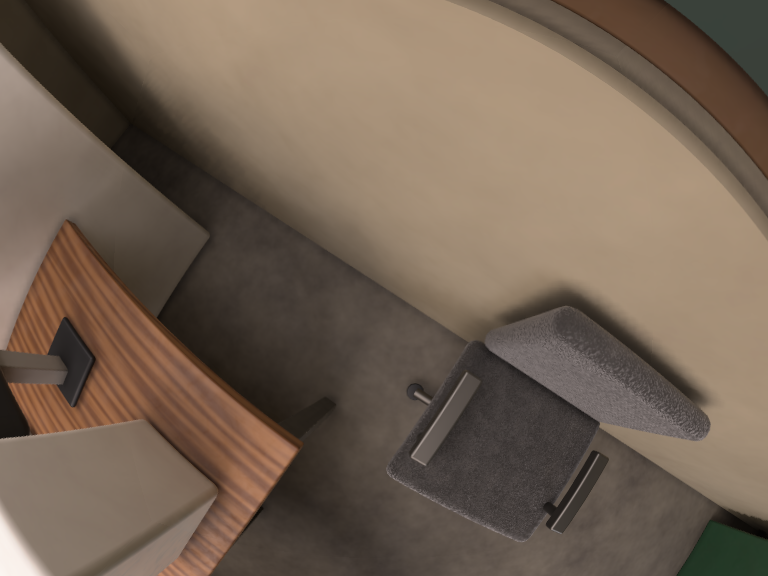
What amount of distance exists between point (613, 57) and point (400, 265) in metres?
0.818

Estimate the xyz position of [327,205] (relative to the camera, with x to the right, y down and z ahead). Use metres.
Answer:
(-0.153, -0.223, 0.903)

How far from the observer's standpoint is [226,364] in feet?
4.477

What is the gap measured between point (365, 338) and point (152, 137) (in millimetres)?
1770

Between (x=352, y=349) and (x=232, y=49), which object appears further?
(x=352, y=349)

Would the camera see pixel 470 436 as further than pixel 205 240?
No

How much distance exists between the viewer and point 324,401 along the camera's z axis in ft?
4.056

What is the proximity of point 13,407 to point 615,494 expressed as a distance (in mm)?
2175

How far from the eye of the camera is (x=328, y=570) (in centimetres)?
116.3

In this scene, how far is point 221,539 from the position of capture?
21.36 inches

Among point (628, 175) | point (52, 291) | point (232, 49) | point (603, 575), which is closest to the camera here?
point (628, 175)

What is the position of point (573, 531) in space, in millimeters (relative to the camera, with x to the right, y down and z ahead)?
(911, 1171, 1186)

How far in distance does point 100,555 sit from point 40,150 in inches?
36.03

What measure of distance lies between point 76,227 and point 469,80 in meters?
1.101

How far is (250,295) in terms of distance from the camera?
143.0 centimetres

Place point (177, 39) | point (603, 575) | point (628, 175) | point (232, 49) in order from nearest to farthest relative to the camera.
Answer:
point (628, 175) → point (232, 49) → point (177, 39) → point (603, 575)

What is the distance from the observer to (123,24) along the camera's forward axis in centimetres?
48.5

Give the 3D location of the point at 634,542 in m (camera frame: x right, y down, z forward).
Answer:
(1.356, 1.378, 1.141)

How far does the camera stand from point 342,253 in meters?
1.337

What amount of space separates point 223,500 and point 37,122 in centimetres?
100.2

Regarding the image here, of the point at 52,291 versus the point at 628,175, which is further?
the point at 52,291

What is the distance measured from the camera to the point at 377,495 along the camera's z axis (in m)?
1.251

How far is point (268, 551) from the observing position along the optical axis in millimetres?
1178
